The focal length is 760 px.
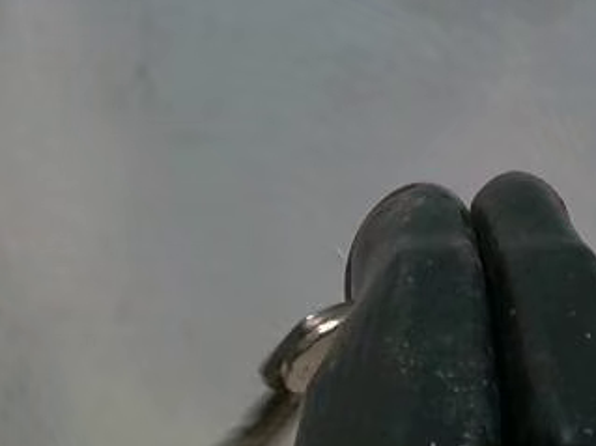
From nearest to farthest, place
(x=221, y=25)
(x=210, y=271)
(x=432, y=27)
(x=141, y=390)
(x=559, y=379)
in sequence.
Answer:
1. (x=559, y=379)
2. (x=432, y=27)
3. (x=221, y=25)
4. (x=210, y=271)
5. (x=141, y=390)

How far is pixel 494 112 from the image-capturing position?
243 mm

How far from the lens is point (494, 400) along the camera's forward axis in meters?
0.061

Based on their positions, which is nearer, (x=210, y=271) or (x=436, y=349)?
(x=436, y=349)

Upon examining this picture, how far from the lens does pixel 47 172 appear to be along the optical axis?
1.201 ft

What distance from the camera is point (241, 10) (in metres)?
0.276

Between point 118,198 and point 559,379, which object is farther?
point 118,198

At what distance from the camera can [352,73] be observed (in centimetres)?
26.4

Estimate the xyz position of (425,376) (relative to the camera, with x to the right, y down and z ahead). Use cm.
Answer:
(1.0, 1.2, 6.0)

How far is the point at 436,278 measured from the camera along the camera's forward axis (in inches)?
2.75

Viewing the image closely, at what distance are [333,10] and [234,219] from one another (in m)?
0.102

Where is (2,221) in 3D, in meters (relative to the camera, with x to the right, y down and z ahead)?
(-0.143, -0.001, 0.398)

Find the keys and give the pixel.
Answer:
(288, 376)

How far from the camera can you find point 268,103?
28.7 cm

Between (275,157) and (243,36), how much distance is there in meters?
0.047

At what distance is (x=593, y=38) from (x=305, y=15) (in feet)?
0.325

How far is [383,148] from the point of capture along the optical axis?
0.886ft
